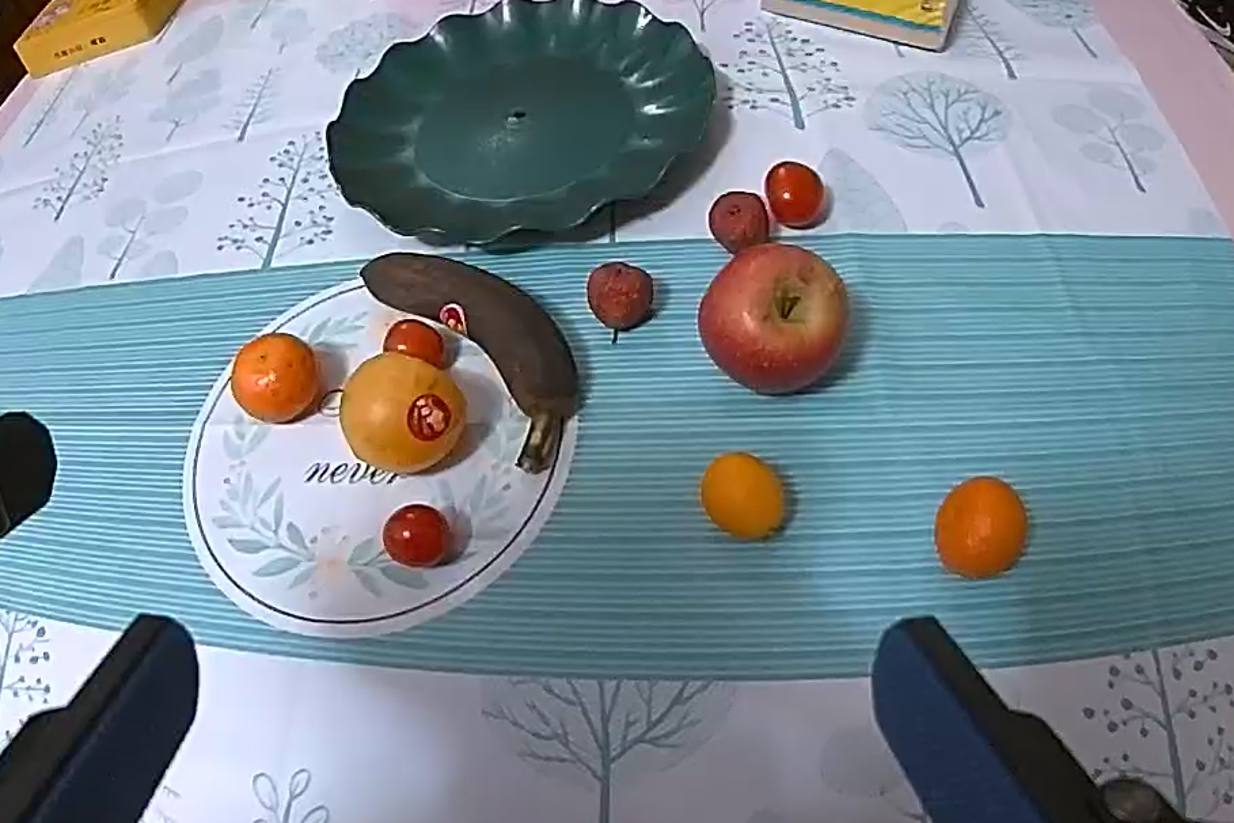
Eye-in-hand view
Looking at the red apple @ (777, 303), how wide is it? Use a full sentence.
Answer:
The breadth of the red apple @ (777, 303) is about 6.1 cm.
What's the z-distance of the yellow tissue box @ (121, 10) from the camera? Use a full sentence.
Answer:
Looking through the camera, the yellow tissue box @ (121, 10) is about 68.7 cm away.
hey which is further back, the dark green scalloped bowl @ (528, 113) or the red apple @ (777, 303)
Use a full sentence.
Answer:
Between the dark green scalloped bowl @ (528, 113) and the red apple @ (777, 303), the more distant from the lens is the dark green scalloped bowl.
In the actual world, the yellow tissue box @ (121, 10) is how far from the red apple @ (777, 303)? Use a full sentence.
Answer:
Between the yellow tissue box @ (121, 10) and the red apple @ (777, 303), the distance is 70.7 cm.
